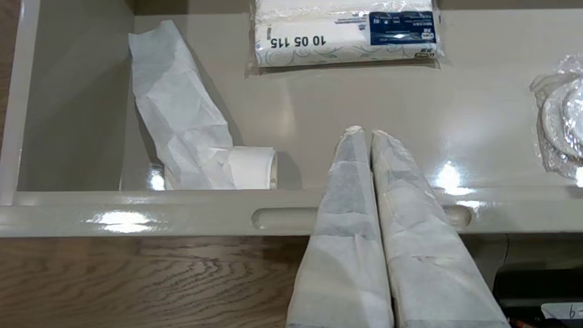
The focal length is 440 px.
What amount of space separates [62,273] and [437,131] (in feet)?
2.54

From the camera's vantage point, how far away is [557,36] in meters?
0.47

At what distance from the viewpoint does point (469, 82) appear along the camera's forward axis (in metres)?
0.47

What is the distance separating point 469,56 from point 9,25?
3.259 ft

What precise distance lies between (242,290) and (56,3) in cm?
60.7

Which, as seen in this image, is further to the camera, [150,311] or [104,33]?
[150,311]

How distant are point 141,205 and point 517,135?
37.6 cm

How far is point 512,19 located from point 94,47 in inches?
17.42

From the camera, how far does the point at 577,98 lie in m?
0.42

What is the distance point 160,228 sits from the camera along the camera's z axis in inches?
12.27

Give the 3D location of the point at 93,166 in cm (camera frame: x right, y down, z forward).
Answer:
(-18.9, 0.2, 44.0)

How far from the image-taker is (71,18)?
400 millimetres

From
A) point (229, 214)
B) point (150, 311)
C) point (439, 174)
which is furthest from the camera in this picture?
point (150, 311)

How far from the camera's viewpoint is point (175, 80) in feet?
1.51

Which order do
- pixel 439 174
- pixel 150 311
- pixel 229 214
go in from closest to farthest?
pixel 229 214
pixel 439 174
pixel 150 311

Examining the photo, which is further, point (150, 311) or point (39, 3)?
point (150, 311)

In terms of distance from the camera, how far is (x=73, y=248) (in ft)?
2.93

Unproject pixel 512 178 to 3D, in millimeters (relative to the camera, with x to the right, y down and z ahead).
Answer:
(231, 15, 440)

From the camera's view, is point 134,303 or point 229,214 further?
point 134,303

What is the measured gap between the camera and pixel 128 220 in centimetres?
31.4

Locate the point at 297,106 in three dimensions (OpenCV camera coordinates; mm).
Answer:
(8, -61, 478)

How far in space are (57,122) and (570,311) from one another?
0.64m

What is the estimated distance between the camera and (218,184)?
1.312 feet
